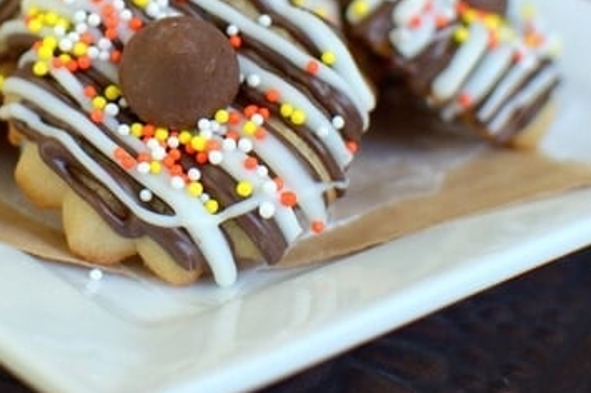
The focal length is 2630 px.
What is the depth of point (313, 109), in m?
0.45
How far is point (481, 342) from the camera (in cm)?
44.2
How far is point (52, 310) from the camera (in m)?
0.42
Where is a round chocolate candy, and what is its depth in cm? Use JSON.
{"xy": [178, 72], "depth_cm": 43.6}
